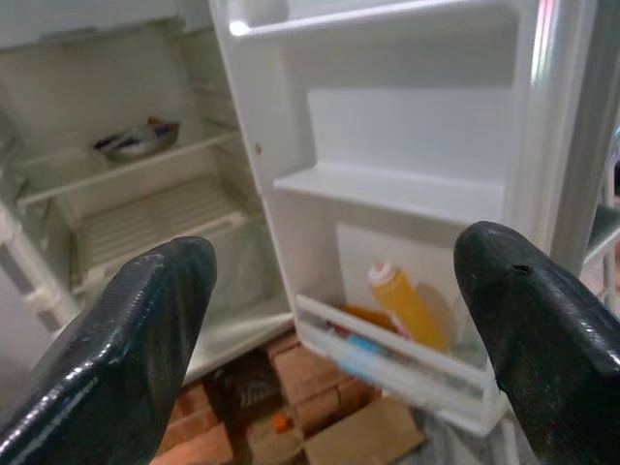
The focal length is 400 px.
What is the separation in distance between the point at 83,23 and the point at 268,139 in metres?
0.329

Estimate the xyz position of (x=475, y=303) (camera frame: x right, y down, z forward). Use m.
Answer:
(0.038, 0.017, 0.091)

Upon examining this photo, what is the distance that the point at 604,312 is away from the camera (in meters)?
0.062

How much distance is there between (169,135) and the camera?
73.7 centimetres

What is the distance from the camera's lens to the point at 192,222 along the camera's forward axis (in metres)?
0.813

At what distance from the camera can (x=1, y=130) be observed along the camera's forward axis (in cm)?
71.7

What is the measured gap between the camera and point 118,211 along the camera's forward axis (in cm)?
88.9

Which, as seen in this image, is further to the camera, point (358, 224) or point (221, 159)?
point (221, 159)

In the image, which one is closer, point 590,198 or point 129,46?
point 590,198

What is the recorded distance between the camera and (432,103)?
0.429 m

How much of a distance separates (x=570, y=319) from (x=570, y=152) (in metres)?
0.381

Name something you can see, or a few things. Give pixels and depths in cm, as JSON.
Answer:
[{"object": "orange bottle", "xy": [406, 305], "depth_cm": 54.0}]

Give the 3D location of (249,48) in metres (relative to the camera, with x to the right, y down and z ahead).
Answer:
(-0.081, -0.232, 0.498)

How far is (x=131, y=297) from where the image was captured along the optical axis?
0.064m

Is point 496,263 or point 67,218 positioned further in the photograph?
point 67,218

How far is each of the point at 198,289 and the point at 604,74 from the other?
39.8 cm

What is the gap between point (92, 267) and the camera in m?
0.724

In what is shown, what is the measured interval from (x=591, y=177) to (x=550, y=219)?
5.3cm
